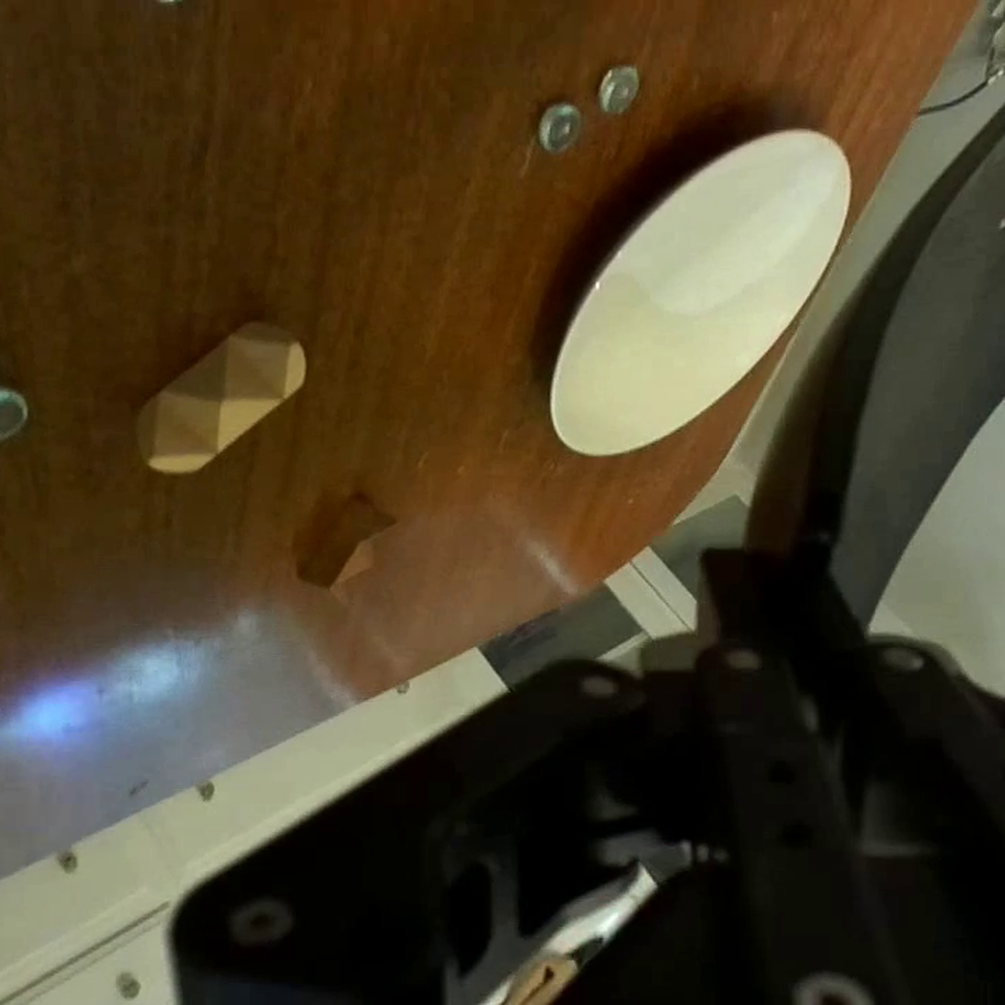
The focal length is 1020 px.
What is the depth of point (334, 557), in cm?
56.5
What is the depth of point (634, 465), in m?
0.744
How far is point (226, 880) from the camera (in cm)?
8.9
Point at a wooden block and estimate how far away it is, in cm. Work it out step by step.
Pixel: (249, 374)
Edges: (144, 458), (294, 339)
Size in pixels = √((294 − 144)² + (458 − 339)²) = 191 px
Actual size ≈ 7.4 cm
Distance = focal length × actual size / size in pixels = 1020 × 7.4 / 191 = 39.5 cm
